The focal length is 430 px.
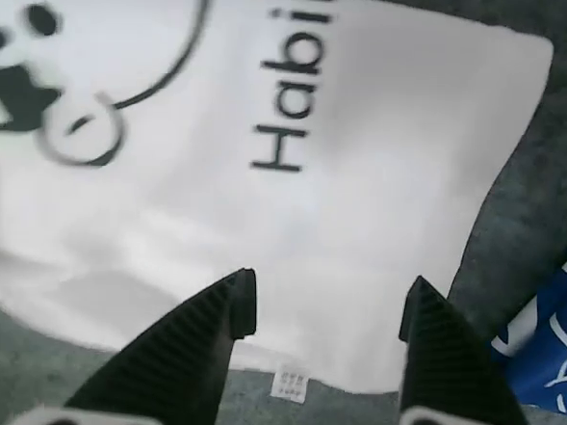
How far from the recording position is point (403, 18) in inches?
5.56

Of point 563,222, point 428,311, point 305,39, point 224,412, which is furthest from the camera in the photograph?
point 224,412

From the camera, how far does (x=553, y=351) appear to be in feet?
0.582

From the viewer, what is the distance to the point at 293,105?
6.06 inches

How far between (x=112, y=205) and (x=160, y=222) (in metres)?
0.019

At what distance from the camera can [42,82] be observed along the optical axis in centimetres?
15.2

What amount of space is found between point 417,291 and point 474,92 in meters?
0.075

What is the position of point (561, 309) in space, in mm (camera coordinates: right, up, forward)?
(110, -39, 172)

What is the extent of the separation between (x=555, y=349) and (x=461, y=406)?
0.125 meters

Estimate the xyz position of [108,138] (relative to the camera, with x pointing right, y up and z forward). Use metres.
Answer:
(-0.064, 0.027, 0.160)

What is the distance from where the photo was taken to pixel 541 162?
161mm

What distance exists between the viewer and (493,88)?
0.150 meters

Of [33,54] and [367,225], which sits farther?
[367,225]

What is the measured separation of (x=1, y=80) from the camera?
15.2cm

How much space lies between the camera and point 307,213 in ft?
0.572

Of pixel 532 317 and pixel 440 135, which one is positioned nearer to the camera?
pixel 440 135

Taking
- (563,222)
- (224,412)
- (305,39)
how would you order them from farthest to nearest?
(224,412) > (563,222) > (305,39)

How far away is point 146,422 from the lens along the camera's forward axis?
0.239 ft

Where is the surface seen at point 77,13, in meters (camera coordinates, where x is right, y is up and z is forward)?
(-0.067, 0.065, 0.141)

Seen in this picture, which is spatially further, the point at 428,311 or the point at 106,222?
the point at 106,222

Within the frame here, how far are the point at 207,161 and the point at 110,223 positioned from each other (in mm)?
49

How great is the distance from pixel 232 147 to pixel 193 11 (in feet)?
0.155

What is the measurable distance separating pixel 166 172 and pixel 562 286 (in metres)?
0.163
